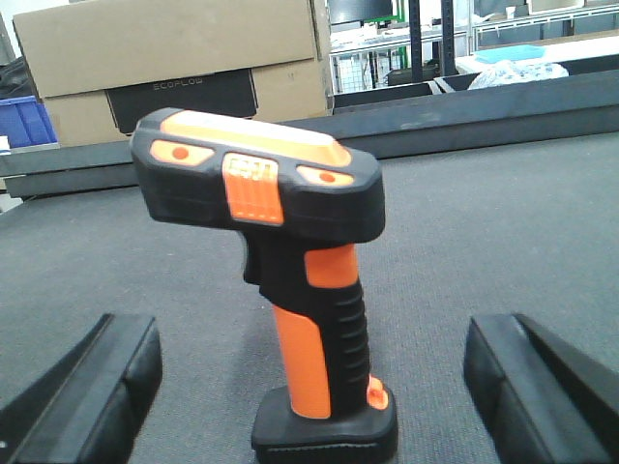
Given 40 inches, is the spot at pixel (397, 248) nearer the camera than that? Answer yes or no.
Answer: yes
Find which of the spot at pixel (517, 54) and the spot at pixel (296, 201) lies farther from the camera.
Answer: the spot at pixel (517, 54)
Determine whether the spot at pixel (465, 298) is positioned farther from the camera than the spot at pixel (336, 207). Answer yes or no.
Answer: yes
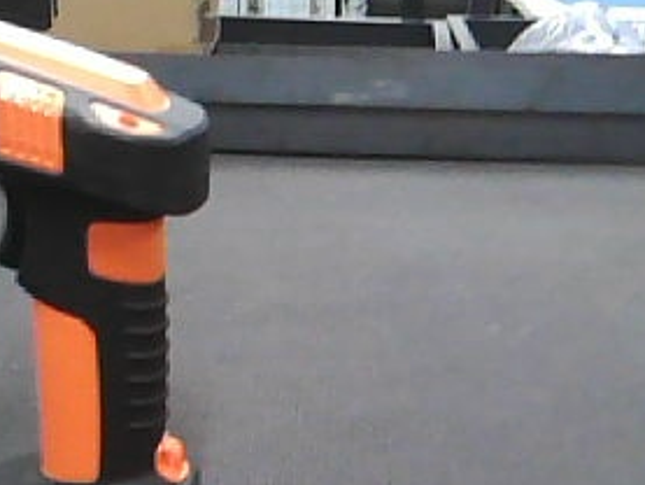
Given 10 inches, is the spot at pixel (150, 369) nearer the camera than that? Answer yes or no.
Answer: no
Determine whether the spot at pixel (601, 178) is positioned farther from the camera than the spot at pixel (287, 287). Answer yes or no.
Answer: yes
